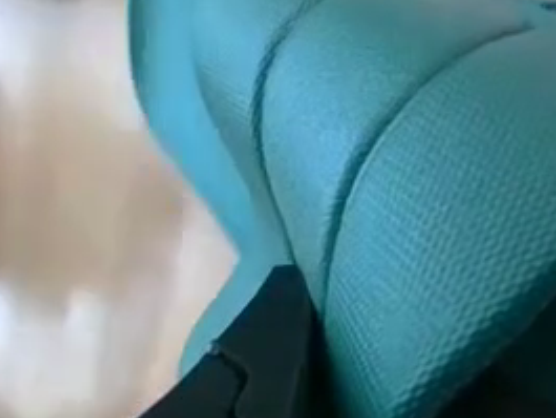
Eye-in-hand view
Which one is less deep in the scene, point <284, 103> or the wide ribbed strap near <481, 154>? the wide ribbed strap near <481, 154>
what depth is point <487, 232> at approximately 7.1 centimetres
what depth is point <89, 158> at approximately 30.7 centimetres
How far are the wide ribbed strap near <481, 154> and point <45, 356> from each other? approximately 31.5 centimetres
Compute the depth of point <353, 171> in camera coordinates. approximately 8.5 centimetres
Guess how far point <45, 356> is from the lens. approximately 34.6 centimetres
